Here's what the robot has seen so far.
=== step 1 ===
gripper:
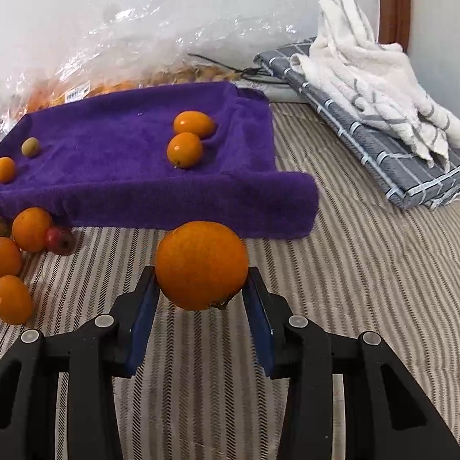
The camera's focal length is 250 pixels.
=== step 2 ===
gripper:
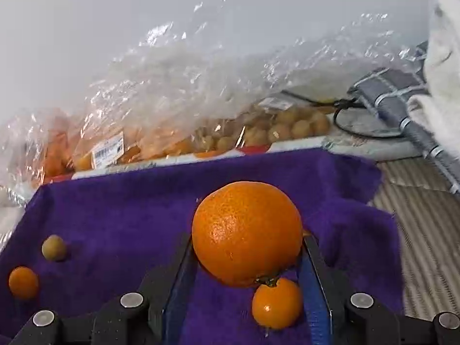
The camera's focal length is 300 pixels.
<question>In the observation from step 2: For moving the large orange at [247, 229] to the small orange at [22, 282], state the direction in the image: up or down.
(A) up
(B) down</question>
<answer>B</answer>
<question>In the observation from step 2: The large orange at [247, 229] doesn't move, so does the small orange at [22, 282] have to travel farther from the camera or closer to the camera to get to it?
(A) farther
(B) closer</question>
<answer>B</answer>
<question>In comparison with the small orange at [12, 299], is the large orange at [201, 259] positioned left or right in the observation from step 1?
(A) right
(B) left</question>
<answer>A</answer>
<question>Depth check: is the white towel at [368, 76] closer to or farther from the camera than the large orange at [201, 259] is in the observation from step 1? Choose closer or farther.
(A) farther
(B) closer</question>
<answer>A</answer>
